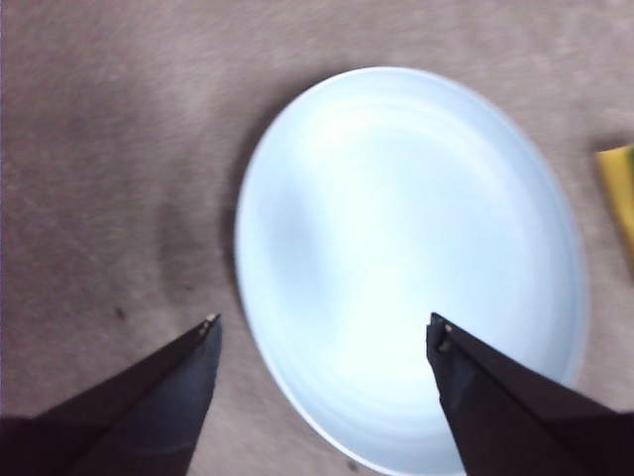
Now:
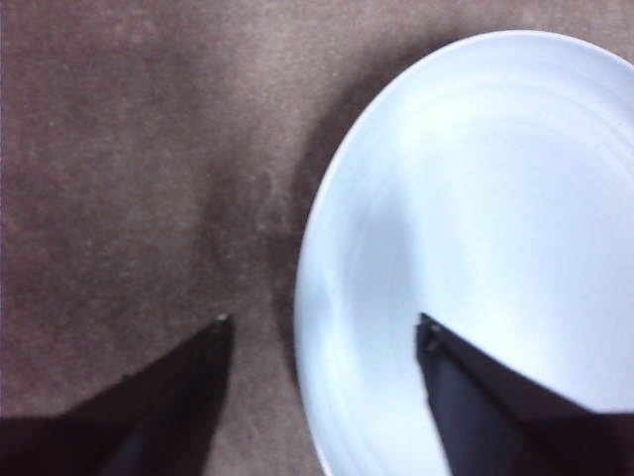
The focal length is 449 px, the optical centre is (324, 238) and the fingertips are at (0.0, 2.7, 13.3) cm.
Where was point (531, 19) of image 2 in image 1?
[398, 59]
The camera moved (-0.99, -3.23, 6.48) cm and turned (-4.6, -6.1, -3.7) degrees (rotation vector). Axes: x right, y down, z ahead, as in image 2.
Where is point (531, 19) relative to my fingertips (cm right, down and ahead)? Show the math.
Same point in image 1: (398, 59)
Lens distortion: small
With the camera's turn undone = (398, 59) rotated by (4.6, 6.1, 3.7) degrees = (465, 18)
Parallax in x = 465 - 531 = -66 px
Pixels from centre = 465 - 324 = 141 px
Depth = (focal length × move right - pixels from centre × move ahead) / parallax = (449 × (-0.99) - 141 × 6.48) / (-66) = (-444.51 - 913.68) / (-66) = -1358.19 / (-66) = 20.6 cm
Right of the camera = (x - centre x) × depth / focal length = (531 - 324) × 20.6 / 449 = 9.5 cm
Down from the camera = (y - centre y) × depth / focal length = (19 - 238) × 20.6 / 449 = -10.0 cm
Offset = (right, down, depth) - fingertips = (9.5, -10.0, 20.6) - (0.0, 2.7, 13.3) = (9.5, -12.7, 7.3) cm
Between the fingers? no
